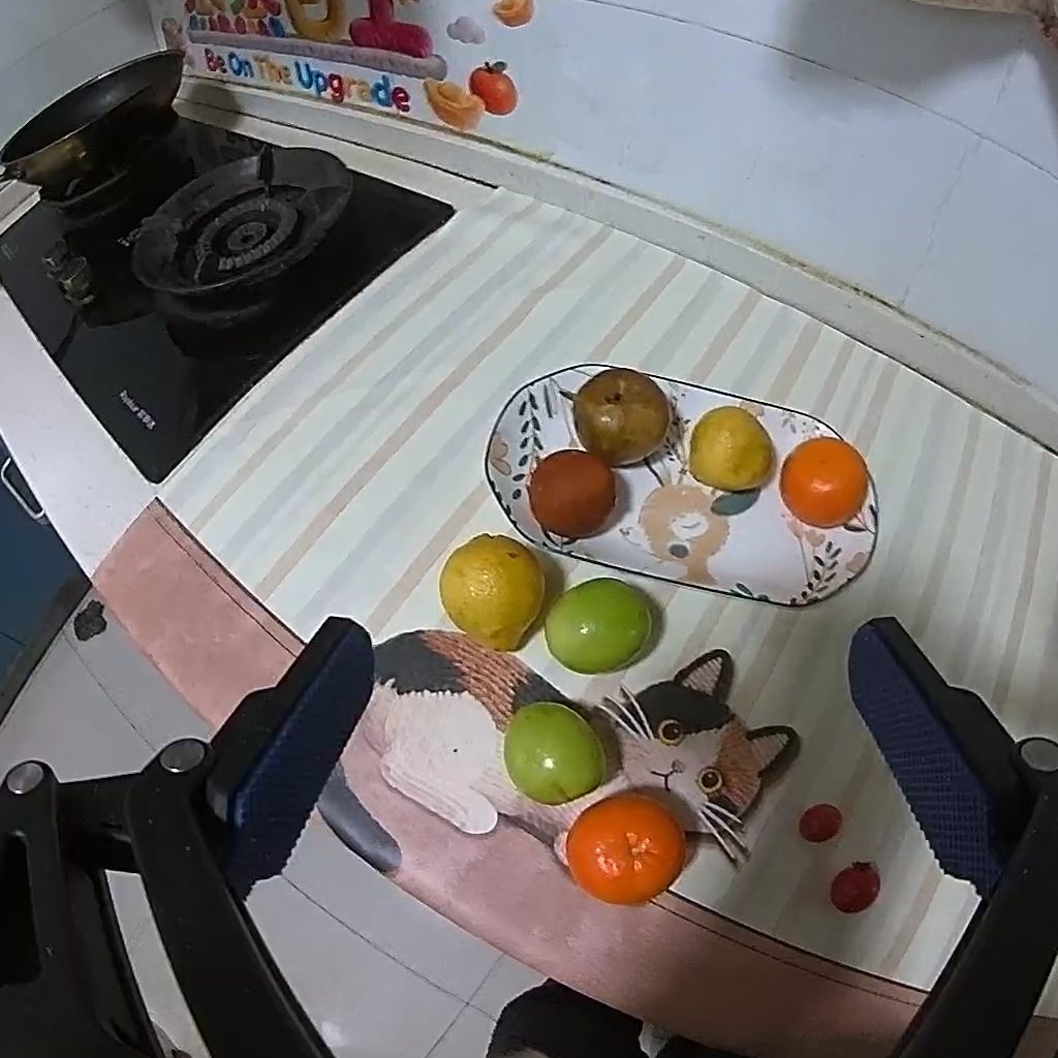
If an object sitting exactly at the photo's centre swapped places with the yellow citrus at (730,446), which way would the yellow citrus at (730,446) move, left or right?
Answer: left
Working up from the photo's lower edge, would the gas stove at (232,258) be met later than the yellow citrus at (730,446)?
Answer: yes
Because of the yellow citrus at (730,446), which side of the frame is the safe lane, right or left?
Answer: left
